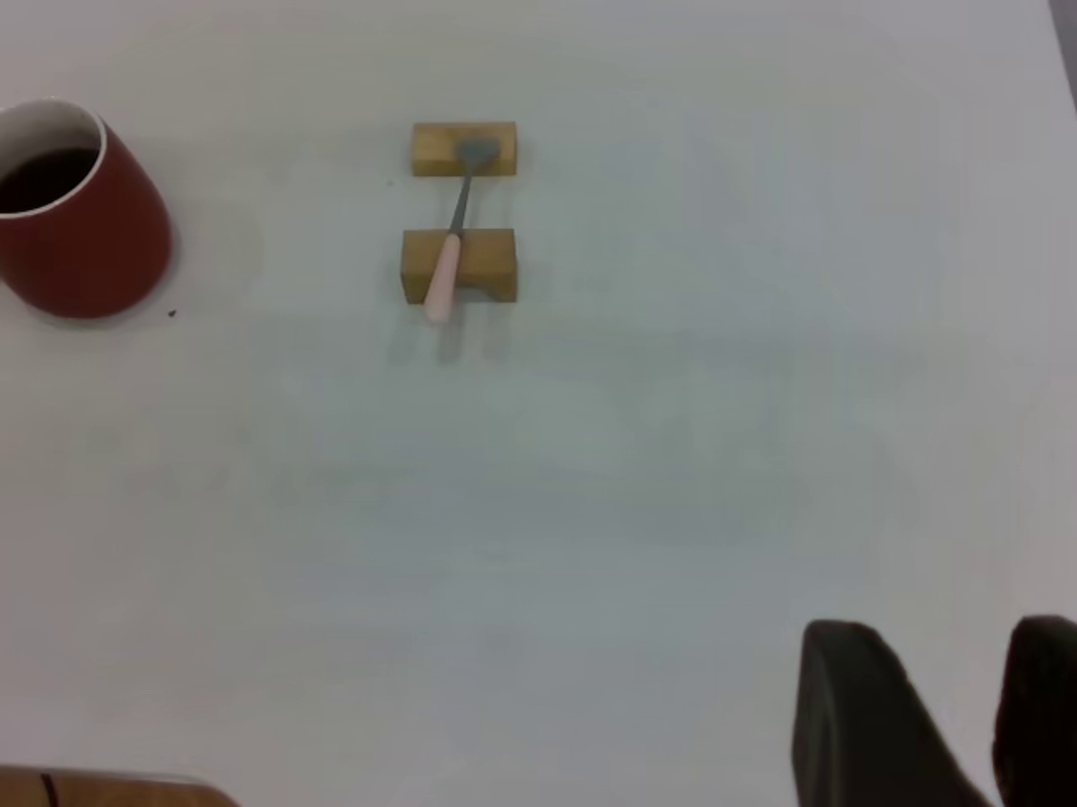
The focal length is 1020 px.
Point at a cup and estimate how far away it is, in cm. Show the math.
Location: (78, 219)
Edges: (86, 111), (86, 318)
Apparent span = 318 - 111 = 207 px
True span ≈ 10.6 cm
Distance from the camera = focal length * true span / apparent span = 1020 * 10.6 / 207 = 52.2 cm
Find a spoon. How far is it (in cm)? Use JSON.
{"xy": [450, 236], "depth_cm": 54.7}
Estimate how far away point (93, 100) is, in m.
0.63
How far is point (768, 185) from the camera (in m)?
0.59
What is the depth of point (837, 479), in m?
0.51
